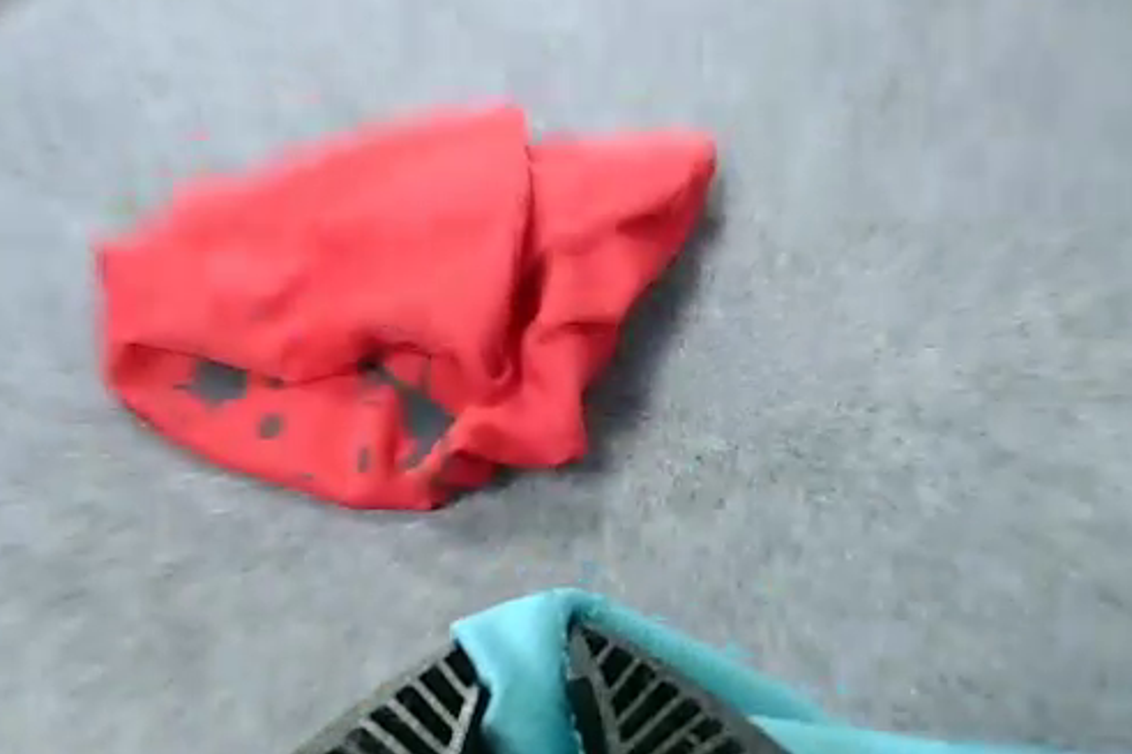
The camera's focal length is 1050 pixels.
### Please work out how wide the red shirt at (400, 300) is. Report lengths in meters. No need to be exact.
Something like 0.19 meters.

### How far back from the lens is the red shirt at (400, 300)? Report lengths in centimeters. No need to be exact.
The red shirt at (400, 300) sits about 33 centimeters away.

